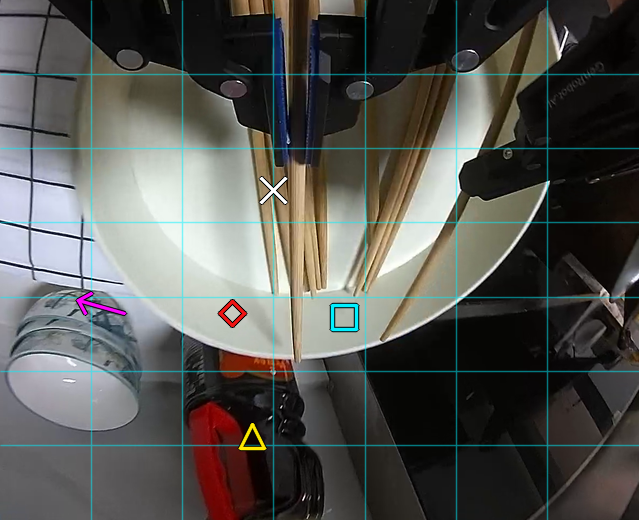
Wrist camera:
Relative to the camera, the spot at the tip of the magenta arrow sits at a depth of 0.21 m.
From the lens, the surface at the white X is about 0.20 m away.
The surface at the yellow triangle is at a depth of 0.21 m.
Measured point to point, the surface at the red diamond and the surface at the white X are 0.09 m apart.
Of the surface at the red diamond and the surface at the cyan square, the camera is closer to the surface at the red diamond.
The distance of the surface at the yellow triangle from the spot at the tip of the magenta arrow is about 0.17 m.
